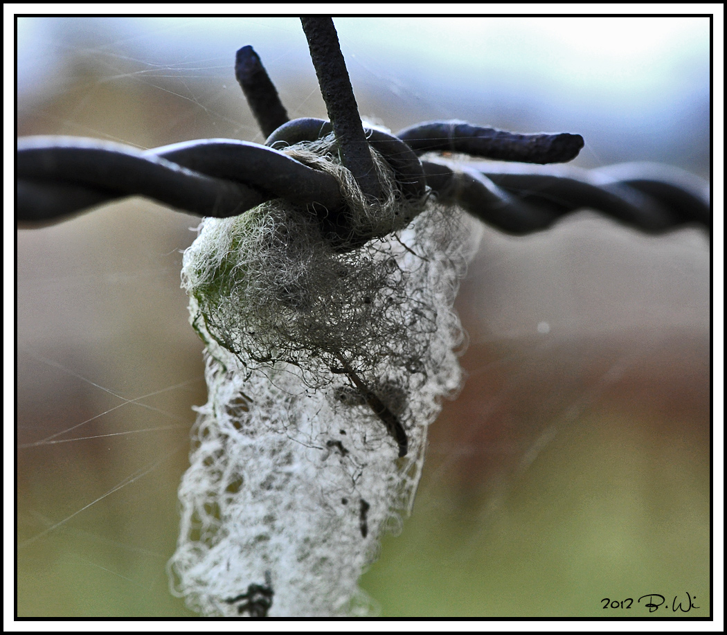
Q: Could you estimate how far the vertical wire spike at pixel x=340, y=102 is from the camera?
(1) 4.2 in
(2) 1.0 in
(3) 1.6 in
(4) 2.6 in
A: 3
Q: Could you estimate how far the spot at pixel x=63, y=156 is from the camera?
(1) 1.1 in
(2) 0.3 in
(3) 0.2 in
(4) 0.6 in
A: 1
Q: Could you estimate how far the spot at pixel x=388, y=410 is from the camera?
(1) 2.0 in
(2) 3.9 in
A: 1
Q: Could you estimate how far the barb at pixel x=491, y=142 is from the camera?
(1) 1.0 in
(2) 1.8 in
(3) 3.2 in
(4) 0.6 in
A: 2
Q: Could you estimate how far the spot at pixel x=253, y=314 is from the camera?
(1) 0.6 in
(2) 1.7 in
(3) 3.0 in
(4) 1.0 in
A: 2
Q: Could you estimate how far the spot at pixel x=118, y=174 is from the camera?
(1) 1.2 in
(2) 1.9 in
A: 1
